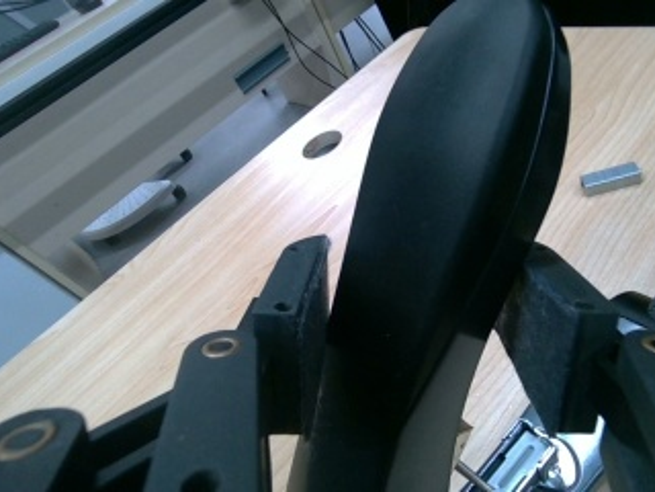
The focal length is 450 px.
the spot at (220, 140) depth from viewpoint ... 2.22 meters.
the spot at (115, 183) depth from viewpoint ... 1.42 meters.
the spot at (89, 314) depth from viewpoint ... 0.48 meters.
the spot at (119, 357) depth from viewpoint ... 0.41 meters.
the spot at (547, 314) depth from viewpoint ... 0.07 meters.
